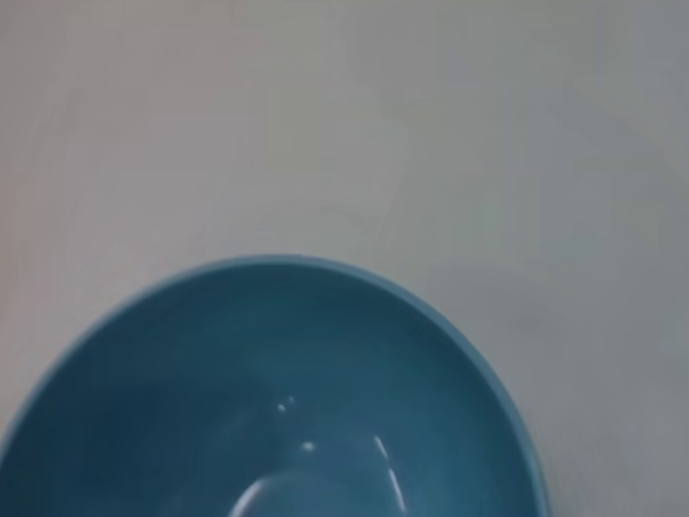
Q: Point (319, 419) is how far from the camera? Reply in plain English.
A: Approximately 244 mm.
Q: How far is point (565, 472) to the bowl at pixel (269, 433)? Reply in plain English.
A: Just about 88 mm.
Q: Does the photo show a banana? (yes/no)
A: no
